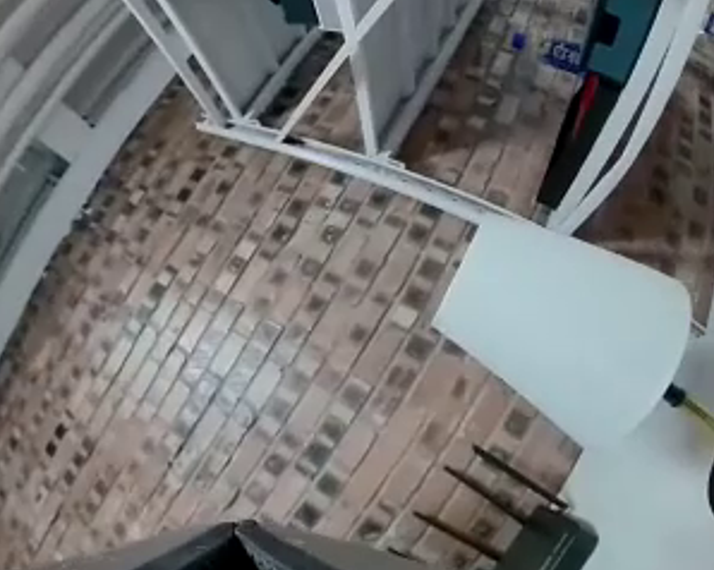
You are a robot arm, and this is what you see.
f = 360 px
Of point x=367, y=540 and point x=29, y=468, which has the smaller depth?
Point x=367, y=540
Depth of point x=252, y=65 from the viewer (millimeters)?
1120mm
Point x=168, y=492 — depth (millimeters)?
825mm
